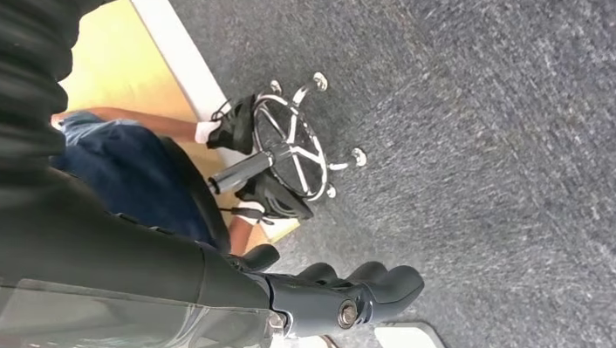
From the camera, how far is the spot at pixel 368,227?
Approximately 30 in.
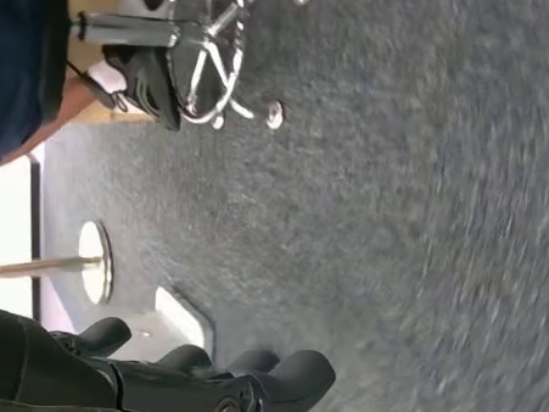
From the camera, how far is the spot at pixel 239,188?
Approximately 30 in.
